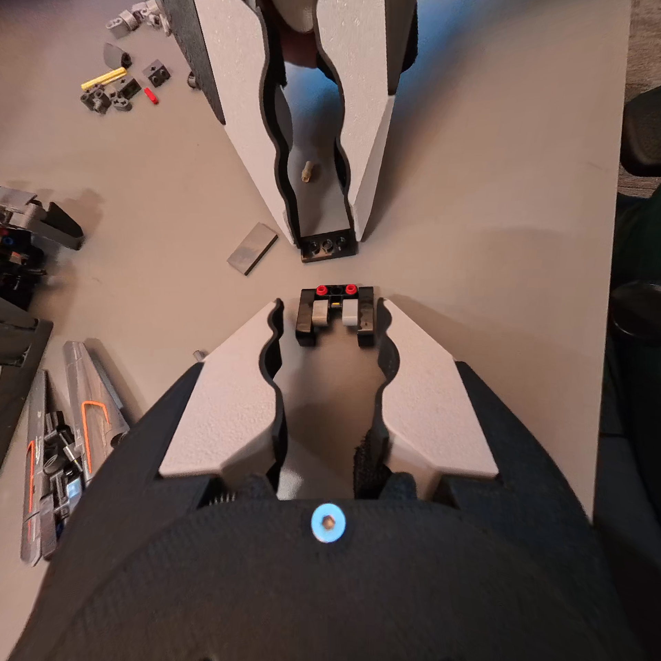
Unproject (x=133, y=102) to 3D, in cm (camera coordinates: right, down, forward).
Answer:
(-15.6, -18.2, 22.1)

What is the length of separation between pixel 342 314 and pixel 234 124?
100 mm

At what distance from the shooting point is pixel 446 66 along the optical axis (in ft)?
0.595

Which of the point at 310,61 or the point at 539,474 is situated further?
the point at 310,61

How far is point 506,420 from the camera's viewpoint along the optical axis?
0.072 m

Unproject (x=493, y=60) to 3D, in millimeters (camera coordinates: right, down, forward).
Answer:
(104, -172, 177)

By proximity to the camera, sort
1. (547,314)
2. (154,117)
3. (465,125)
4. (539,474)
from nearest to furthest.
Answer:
(539,474) < (547,314) < (465,125) < (154,117)

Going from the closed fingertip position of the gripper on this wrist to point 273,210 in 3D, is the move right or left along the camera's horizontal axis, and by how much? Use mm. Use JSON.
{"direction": "left", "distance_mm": 31}

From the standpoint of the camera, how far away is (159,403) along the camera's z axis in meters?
0.078

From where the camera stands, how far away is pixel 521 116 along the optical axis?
16.5cm

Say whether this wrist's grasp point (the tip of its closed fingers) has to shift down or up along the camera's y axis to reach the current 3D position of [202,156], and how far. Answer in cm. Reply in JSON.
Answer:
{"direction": "up", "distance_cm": 10.8}

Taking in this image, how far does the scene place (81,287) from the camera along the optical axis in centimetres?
18.8

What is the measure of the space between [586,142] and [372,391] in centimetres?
18.3

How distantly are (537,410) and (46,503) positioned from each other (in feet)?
0.795

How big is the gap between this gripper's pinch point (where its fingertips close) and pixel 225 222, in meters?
0.093

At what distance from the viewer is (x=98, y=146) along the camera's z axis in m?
0.216

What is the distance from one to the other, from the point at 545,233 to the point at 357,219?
100mm

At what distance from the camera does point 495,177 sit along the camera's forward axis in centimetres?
15.9

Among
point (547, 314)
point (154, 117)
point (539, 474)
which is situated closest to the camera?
point (539, 474)

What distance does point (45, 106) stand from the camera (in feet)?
0.775

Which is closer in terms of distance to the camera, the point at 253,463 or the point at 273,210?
the point at 253,463

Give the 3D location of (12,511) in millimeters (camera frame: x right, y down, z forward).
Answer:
(-183, 104, 159)

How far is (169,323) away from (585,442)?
0.225m

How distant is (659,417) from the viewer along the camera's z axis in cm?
13.3

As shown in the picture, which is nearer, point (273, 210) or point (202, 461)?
point (202, 461)

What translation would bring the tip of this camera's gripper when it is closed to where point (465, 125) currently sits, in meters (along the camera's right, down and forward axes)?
(0.082, -0.110, 0.018)

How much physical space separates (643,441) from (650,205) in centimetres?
13.5
